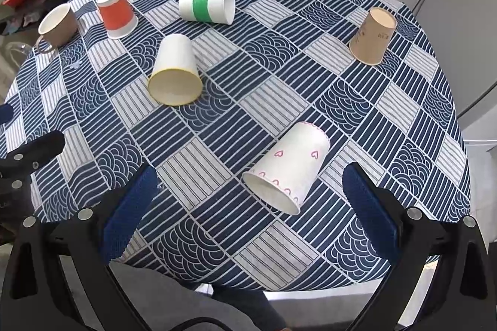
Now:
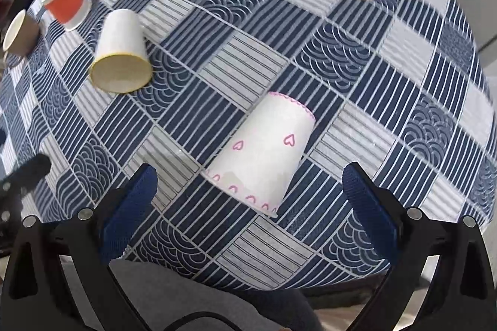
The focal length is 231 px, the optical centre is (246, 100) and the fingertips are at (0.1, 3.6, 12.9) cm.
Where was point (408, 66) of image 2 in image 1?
[397, 118]
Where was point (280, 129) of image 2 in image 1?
[308, 145]
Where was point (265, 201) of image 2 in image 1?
[287, 206]
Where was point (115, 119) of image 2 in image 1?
[155, 126]
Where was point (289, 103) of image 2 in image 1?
[314, 129]
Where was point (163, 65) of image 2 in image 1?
[208, 90]
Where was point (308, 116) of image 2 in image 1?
[326, 140]
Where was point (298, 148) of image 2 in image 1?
[319, 163]
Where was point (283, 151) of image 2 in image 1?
[307, 164]
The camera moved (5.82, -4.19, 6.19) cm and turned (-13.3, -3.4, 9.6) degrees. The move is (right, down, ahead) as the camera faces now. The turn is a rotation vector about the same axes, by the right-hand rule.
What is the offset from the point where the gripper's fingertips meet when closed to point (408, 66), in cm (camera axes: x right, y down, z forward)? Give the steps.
Same point in image 1: (397, 118)
Lens distortion: too large to triangulate
Estimated depth ≈ 23.2 cm
Right of the camera ≈ 20.0 cm
Down from the camera ≈ -4.3 cm
From the fingertips = (right, down, depth) - fingertips = (20.0, -4.3, 23.2) - (0.1, 3.6, 12.9) = (19.9, -7.9, 10.3) cm
Between the fingers? no
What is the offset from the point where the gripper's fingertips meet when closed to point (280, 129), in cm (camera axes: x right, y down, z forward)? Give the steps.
Same point in image 1: (308, 145)
Lens distortion: small
With the camera's turn undone = (308, 145) rotated by (13.3, 3.4, -9.6) degrees = (324, 79)
Parallax in y = 79 - 129 = -50 px
Pixels from centre = 79 - 100 = -21 px
Depth = (focal length · move down - pixels from centre · move ahead) / parallax = (231 · (-4.19) - (-21) · 6.19) / (-50) = (-967.89 - (-129.99)) / (-50) = -837.9 / (-50) = 16.8 cm
Right of the camera = (x - centre x) · depth / focal length = (280 - 246) · 16.8 / 231 = 2.5 cm
Down from the camera = (y - centre y) · depth / focal length = (129 - 100) · 16.8 / 231 = 2.1 cm
From the fingertips = (right, down, depth) - fingertips = (2.5, 2.1, 16.8) - (0.1, 3.6, 12.9) = (2.4, -1.5, 3.9) cm
Between the fingers? no
